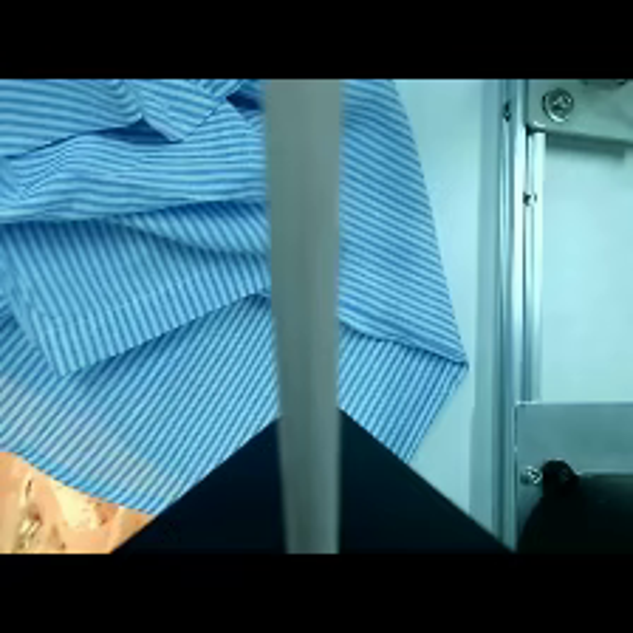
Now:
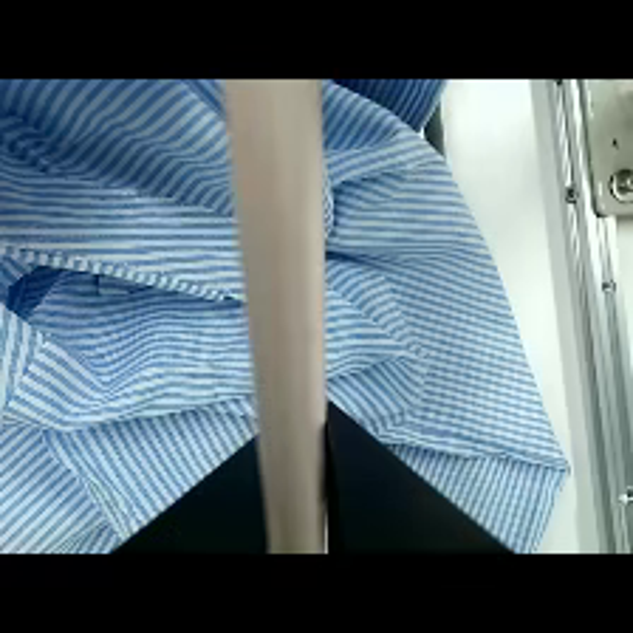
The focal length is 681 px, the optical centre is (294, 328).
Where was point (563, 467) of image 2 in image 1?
[461, 361]
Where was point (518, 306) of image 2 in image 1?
[440, 204]
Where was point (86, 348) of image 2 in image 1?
[9, 146]
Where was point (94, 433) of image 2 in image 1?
[10, 231]
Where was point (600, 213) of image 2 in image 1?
[530, 127]
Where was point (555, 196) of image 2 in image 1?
[489, 109]
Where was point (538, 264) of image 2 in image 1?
[464, 169]
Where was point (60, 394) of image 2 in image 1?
out of view
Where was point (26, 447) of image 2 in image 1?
out of view
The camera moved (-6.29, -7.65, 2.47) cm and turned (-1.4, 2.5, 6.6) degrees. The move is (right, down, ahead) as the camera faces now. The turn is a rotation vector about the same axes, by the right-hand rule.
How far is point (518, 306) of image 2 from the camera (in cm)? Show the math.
Same point in image 1: (440, 204)
Lens distortion: small
Corrected for the turn = (440, 204) rotated by (1.4, -2.5, -6.6) degrees = (394, 174)
Shift in y = 174 - 306 = -132 px
Pixels from centre = 174 - 328 = -154 px
Depth = (focal length · move down - pixels from centre · move ahead) / shift = (681 · (-7.65) - (-154) · 2.47) / (-132) = (-5209.65 - (-380.38)) / (-132) = -4829.27 / (-132) = 36.6 cm
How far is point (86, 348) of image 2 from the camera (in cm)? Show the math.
Same point in image 1: (9, 146)
Lens distortion: small
Corrected for the turn = (9, 146) rotated by (1.4, -2.5, -6.6) degrees = (-49, 161)
Shift in y = 161 - 348 = -187 px
Pixels from centre = 161 - 328 = -167 px
Depth = (focal length · move down - pixels from centre · move ahead) / shift = (681 · (-7.65) - (-167) · 2.47) / (-187) = (-5209.65 - (-412.49)) / (-187) = -4797.16 / (-187) = 25.7 cm
